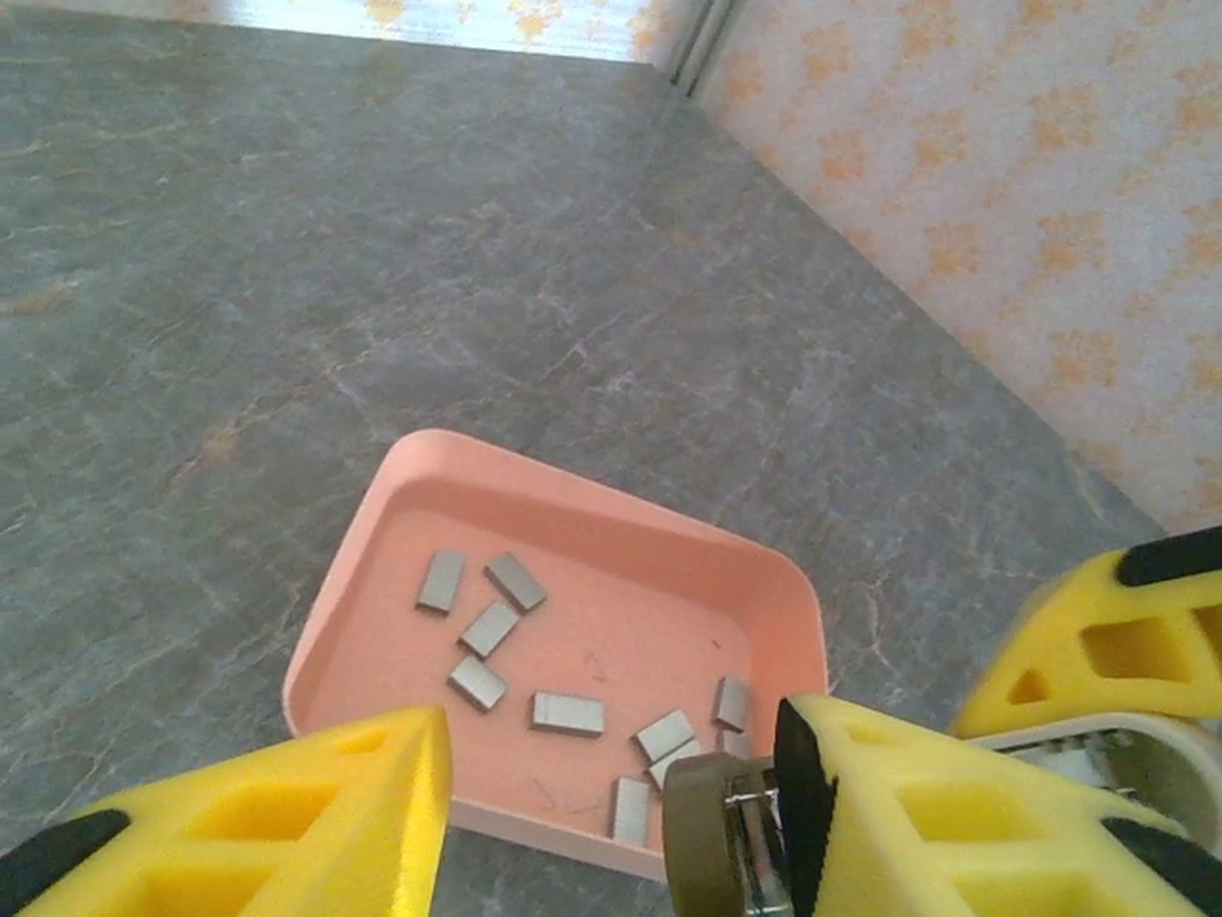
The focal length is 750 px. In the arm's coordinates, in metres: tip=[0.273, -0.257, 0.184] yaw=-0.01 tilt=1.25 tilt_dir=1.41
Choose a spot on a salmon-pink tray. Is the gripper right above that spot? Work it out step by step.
Salmon-pink tray: pixel (575, 501)
Where the gripper would land: below the image
Offset right in the image ≈ 0.042 m
Offset up in the image ≈ 0.159 m
Image right, in the arm's axes = (cos(yaw), sin(yaw)) = (cos(-0.01), sin(-0.01)) = (1.000, -0.010)
Image up, in the arm's axes = (-sin(yaw), cos(yaw)) = (0.010, 1.000)
Move = offset right × image right + offset up × image up = 0.042 × (1.000, -0.010) + 0.159 × (0.010, 1.000) = (0.044, 0.159) m
New position = tip + move = (0.273, -0.257) + (0.044, 0.159) = (0.317, -0.098) m
Distance to move = √(0.044² + 0.159²) = 0.165 m
Lined up (within 0.02 m)? 0.165 ≥ 0.02, so no
